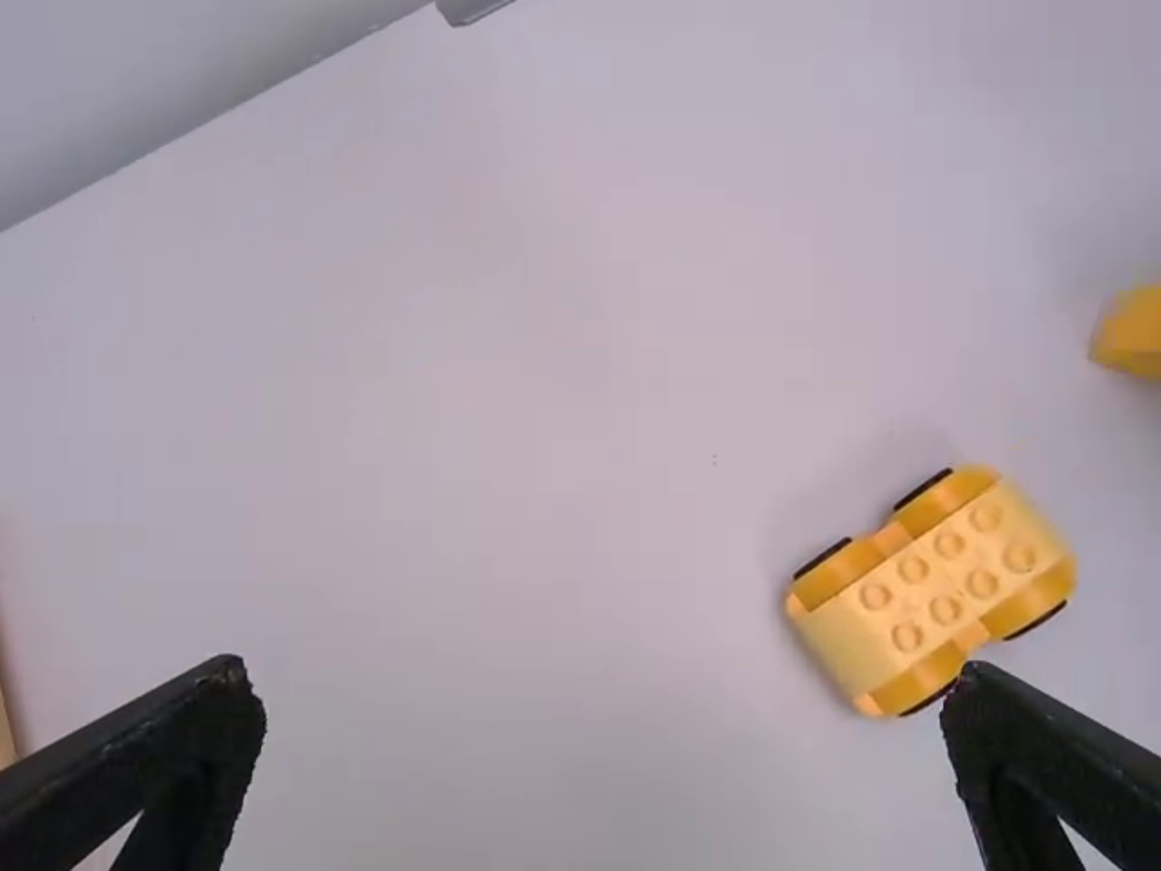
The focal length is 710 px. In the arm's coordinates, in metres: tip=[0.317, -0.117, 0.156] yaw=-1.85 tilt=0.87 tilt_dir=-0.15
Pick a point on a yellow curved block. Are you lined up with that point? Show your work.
Yellow curved block: at (1127, 343)
Going straight down, the gripper lands at: (669, 727)
Gap right in the picture ≈ 0.189 m
Gap up in the picture ≈ 0.140 m
Picture right, in the arm's axes = (cos(yaw), sin(yaw)) = (cos(-1.85), sin(-1.85)) = (-0.276, -0.961)
Picture up, in the arm's axes = (-sin(yaw), cos(yaw)) = (0.961, -0.276)
Move = gap right · picture right + gap up · picture up = 0.189 · (-0.276, -0.961) + 0.140 · (0.961, -0.276) = (0.082, -0.220) m
Target = tip + move = (0.317, -0.117) + (0.082, -0.220) = (0.399, -0.337) m
Length of the move = √(0.082² + (-0.220)²) = 0.235 m
Lined up (within 0.02 m)? 0.235 ≥ 0.02, so no
